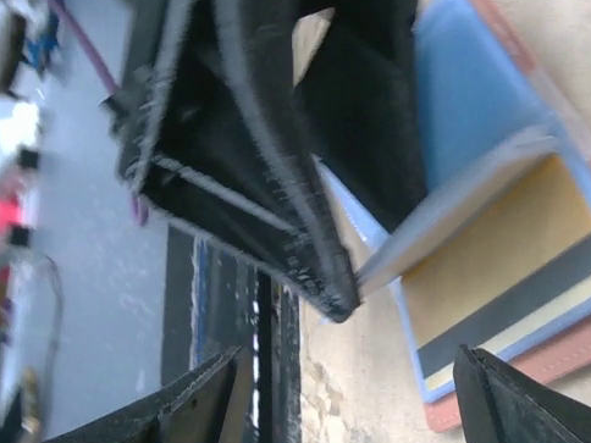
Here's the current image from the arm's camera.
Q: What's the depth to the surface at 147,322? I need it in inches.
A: The camera is 16.3 in from the surface at 147,322.
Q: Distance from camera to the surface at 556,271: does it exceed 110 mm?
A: yes
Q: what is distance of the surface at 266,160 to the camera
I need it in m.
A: 0.145 m.
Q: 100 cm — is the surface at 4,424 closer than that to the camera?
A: yes
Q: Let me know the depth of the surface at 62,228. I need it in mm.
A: I'd say 632 mm.
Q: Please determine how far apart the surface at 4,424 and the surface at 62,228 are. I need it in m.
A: Roughly 0.272 m.
